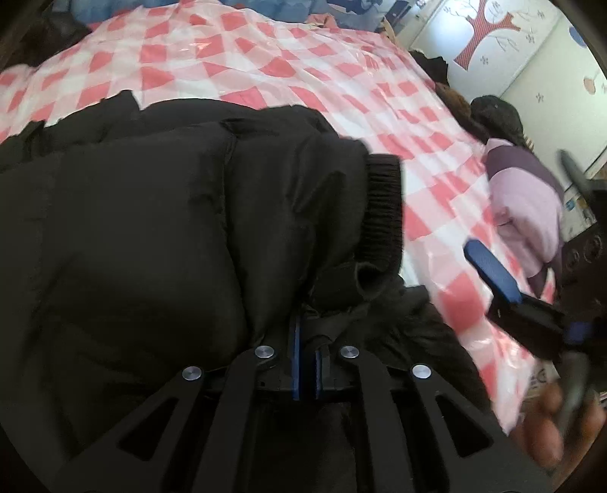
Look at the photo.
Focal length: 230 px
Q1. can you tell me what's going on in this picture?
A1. a black gripper is holding a dark padded garment on a bed with a checked cover, while a hand holds another black tool with a blue tip at the right.

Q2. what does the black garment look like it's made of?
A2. it looks like a smooth synthetic fabric, maybe nylon or polyester.

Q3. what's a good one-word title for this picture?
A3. laundry

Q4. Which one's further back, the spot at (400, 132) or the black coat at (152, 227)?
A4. The spot at (400, 132)

